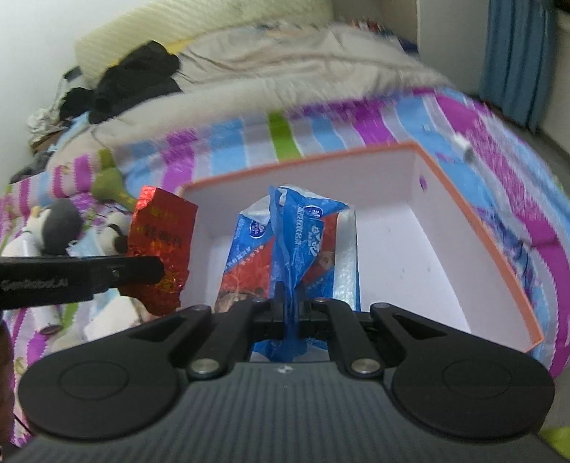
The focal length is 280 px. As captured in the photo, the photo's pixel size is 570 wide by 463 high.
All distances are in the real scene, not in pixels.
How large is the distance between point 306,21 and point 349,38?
2.556 ft

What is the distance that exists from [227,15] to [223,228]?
1.663 metres

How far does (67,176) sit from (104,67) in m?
1.422

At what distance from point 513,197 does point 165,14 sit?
1982 mm

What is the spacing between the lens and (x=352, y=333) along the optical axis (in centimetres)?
7.9

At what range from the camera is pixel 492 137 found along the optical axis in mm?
438

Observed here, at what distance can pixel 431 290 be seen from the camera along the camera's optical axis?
0.295m

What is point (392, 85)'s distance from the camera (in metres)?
0.595

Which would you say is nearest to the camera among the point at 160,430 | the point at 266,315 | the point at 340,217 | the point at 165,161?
the point at 160,430

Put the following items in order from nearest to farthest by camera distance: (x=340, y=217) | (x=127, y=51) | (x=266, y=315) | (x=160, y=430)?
(x=160, y=430) < (x=266, y=315) < (x=340, y=217) < (x=127, y=51)

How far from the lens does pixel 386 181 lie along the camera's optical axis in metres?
0.359

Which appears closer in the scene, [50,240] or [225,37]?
[50,240]

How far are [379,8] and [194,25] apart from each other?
1323 mm

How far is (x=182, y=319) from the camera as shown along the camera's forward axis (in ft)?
0.284

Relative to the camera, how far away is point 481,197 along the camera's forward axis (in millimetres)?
369

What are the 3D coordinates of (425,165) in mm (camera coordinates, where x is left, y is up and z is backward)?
(-178, 83, -310)

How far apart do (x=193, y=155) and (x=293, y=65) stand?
0.420 m

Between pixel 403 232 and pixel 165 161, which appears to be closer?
pixel 403 232

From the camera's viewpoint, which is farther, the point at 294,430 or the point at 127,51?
the point at 127,51

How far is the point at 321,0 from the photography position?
1.320 m

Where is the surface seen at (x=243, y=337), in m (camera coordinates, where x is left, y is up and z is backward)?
(0.013, -0.034, -0.082)

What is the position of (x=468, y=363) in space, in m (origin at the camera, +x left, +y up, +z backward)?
(-0.047, -0.035, -0.053)

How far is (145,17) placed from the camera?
120.6 cm
